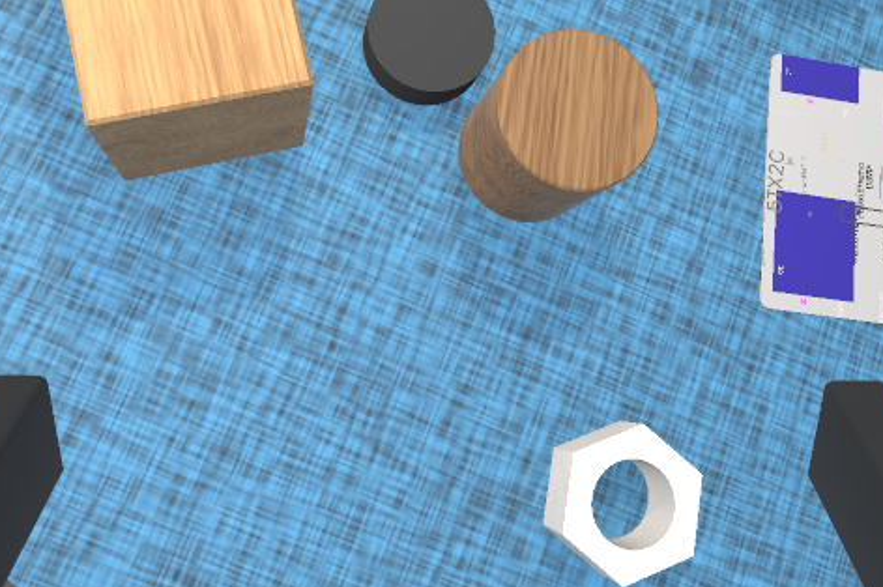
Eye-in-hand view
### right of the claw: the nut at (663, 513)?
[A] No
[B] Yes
B

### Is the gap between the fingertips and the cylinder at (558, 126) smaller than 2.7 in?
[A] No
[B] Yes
A

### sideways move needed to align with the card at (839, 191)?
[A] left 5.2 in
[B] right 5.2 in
B

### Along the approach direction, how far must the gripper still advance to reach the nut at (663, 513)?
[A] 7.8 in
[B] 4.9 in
B

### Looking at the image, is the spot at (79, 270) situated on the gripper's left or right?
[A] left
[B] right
A

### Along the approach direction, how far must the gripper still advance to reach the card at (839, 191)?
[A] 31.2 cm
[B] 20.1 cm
B

